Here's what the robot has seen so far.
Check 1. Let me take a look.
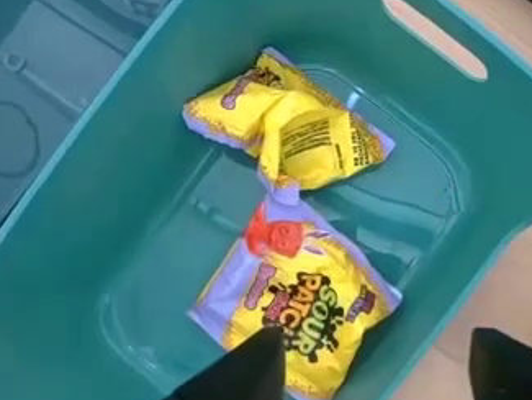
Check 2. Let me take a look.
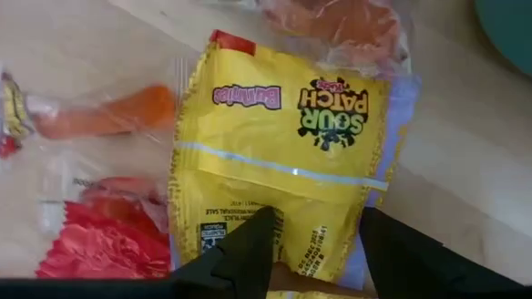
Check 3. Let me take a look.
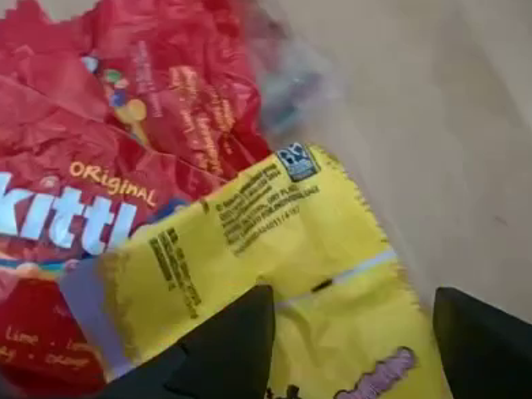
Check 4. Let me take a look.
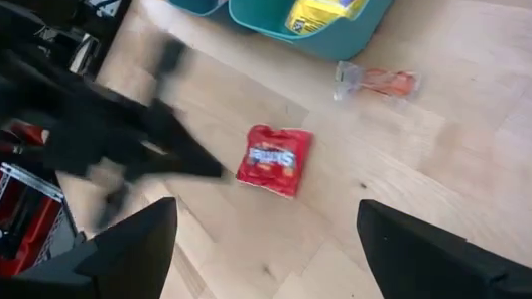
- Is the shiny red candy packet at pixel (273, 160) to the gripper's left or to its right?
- My answer: right.
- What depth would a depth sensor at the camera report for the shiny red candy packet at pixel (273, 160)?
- That's 35.1 cm.
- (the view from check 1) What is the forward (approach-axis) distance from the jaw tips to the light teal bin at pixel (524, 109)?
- Looks like 9.2 cm.
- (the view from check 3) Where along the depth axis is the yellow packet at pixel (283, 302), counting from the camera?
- I'd estimate 9.7 cm.
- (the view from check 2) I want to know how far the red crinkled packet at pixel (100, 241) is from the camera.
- About 9.5 cm from the camera.
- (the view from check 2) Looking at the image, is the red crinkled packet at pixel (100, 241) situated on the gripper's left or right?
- Left, that's it.
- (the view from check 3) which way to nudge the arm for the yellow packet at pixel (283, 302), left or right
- Left, judging by the image.
